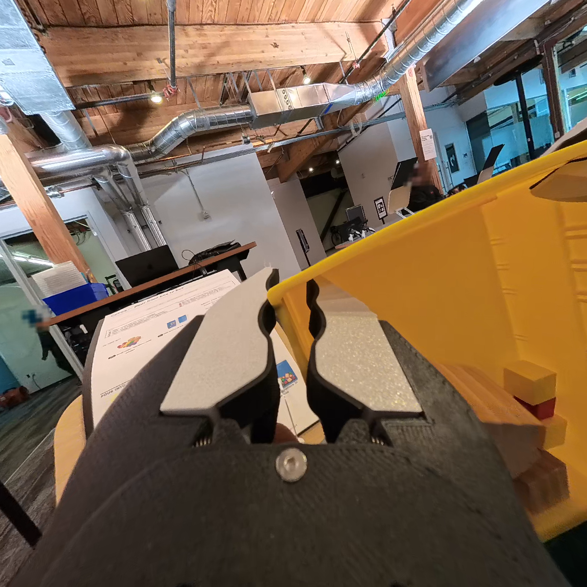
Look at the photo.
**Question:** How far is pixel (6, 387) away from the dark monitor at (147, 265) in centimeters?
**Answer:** 581.1

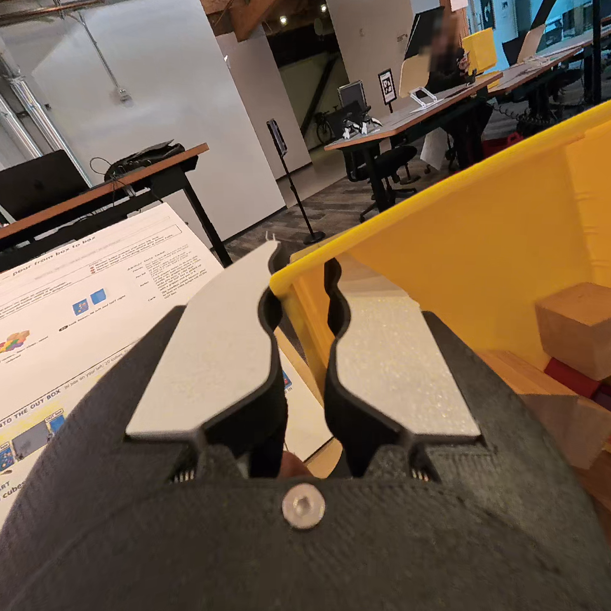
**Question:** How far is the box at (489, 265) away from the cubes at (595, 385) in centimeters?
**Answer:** 9.2

